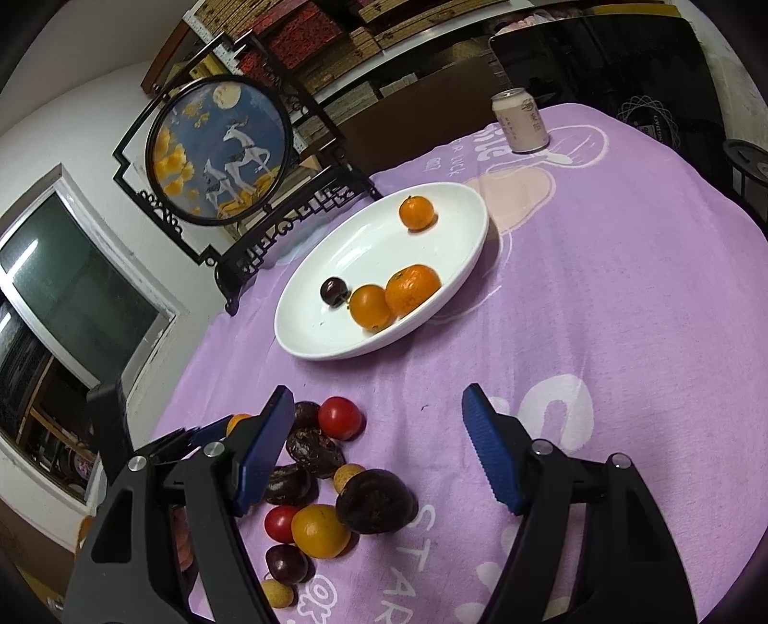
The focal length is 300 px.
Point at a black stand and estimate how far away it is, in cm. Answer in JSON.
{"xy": [221, 153], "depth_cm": 43.6}
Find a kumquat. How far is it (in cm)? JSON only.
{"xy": [318, 529], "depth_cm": 13.1}
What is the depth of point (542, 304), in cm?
18.0
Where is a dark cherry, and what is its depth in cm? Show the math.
Location: (333, 292)
Endpoints: (322, 300), (346, 283)
Span in the image = √((346 − 322)² + (300 − 283)²) = 29 px
Actual span ≈ 3.1 cm
Distance from the camera = focal length × actual span ÷ span in the image = 300 × 3.1 ÷ 29 = 32.1 cm
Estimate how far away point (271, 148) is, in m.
0.460
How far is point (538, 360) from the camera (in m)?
0.157
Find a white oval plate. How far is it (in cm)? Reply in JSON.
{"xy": [336, 336], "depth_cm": 28.4}
